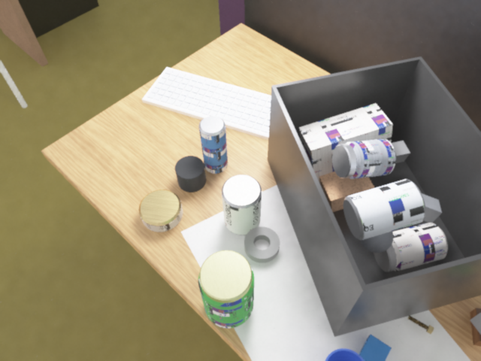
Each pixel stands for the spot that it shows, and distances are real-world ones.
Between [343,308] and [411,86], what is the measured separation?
47.7 cm

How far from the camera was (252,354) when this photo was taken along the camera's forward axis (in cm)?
71.0

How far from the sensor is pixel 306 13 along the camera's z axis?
107.9 cm

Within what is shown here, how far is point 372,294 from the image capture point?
22.43 inches

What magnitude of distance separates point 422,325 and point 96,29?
2.553 m

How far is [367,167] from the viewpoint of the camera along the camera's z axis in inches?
29.31

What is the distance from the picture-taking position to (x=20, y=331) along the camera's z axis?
1570 millimetres

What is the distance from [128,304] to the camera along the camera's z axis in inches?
63.91

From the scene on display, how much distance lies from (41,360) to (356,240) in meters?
1.278

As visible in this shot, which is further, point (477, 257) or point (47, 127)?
point (47, 127)

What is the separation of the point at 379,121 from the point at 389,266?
0.881 feet

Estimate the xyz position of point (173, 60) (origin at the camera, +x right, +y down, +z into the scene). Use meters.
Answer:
(-0.387, -0.698, 2.448)

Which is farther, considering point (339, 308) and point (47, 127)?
point (47, 127)

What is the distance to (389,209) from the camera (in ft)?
2.145

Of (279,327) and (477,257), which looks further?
(279,327)

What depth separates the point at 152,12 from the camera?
2726mm

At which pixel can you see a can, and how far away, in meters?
(241, 204), 0.752 meters

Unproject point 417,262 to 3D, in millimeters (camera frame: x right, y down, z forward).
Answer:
(316, 147, 751)
